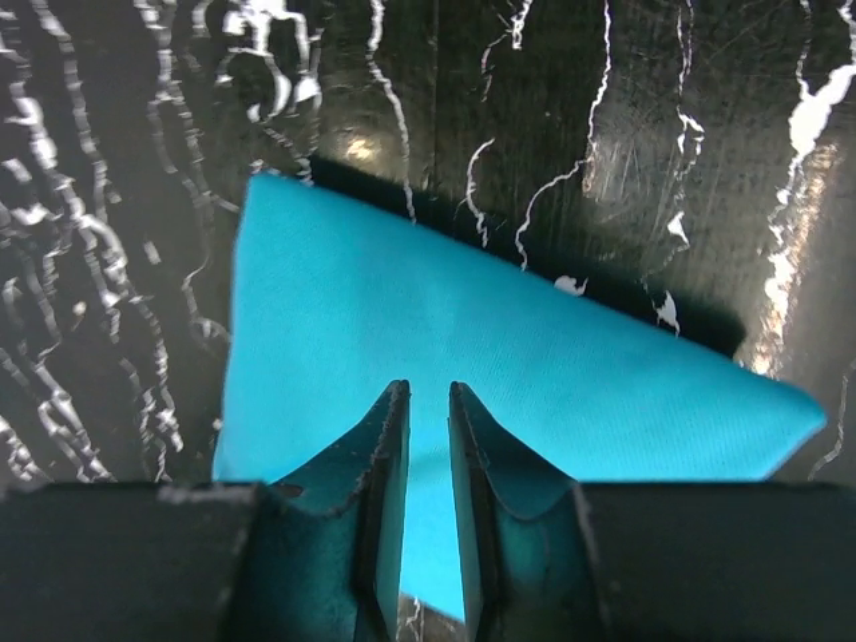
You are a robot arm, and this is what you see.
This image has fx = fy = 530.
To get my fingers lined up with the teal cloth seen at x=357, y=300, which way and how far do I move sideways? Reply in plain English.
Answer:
The left/right displacement of the teal cloth seen at x=357, y=300 relative to the tool tip is 2.5 centimeters left.
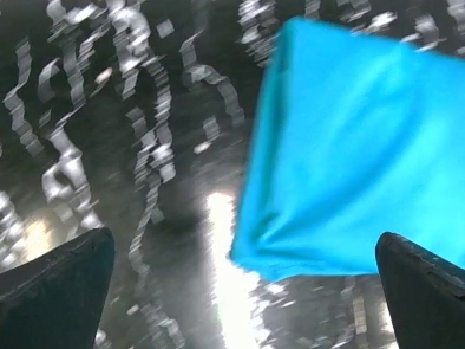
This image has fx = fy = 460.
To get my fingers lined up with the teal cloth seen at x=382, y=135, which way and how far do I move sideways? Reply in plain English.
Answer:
The left/right displacement of the teal cloth seen at x=382, y=135 relative to the tool tip is 10.0 centimeters right.
